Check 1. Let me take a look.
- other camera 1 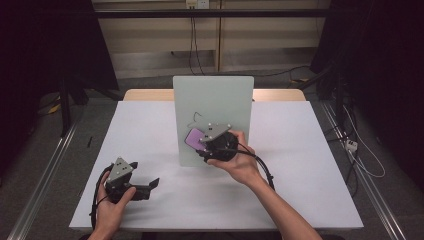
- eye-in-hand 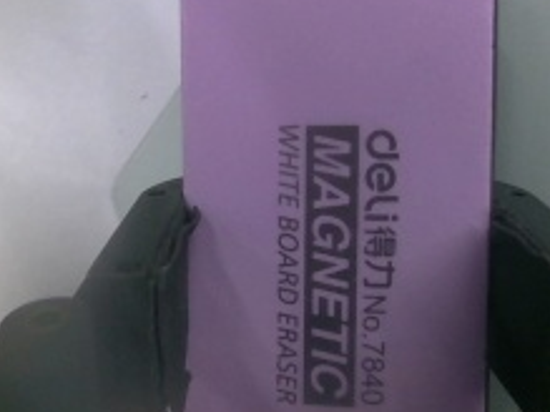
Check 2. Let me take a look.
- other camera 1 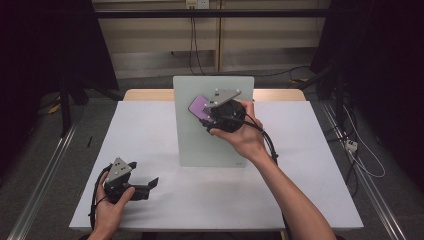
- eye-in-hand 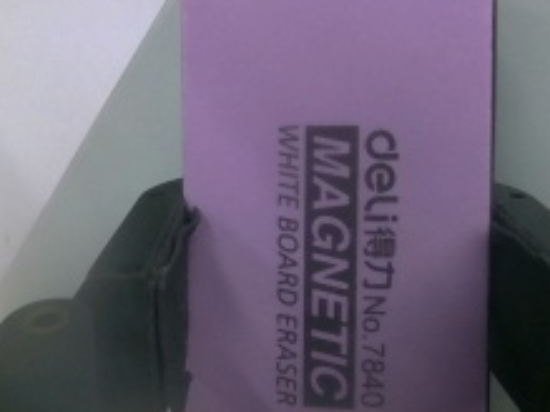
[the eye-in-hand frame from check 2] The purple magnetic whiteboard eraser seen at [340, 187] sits 8.6 centimetres from the camera.
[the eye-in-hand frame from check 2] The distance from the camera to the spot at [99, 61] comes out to 37.8 centimetres.
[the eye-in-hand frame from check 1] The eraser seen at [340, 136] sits 8.6 centimetres from the camera.
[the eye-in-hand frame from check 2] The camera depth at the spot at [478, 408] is 8.5 centimetres.
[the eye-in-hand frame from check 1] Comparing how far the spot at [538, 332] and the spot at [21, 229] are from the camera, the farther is the spot at [21, 229].
